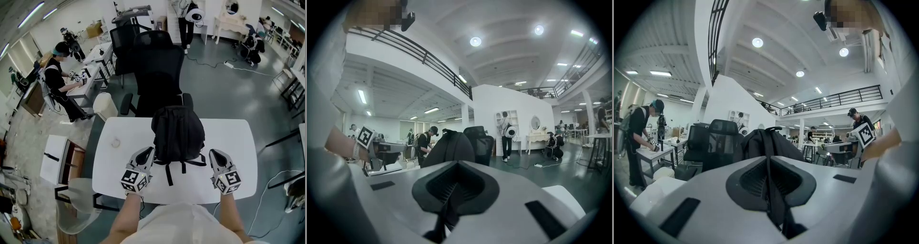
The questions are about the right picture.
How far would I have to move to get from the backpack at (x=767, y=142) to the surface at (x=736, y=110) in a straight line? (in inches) It's about 136.0 inches.
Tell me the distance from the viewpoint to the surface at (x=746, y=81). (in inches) 244.1 inches.
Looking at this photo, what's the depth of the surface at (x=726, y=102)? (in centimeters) 306.4 centimeters.
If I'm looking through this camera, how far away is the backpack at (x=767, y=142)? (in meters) I'd say 0.223 meters.
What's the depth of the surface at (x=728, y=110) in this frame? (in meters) 3.074 meters or so.
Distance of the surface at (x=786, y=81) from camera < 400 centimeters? Nope
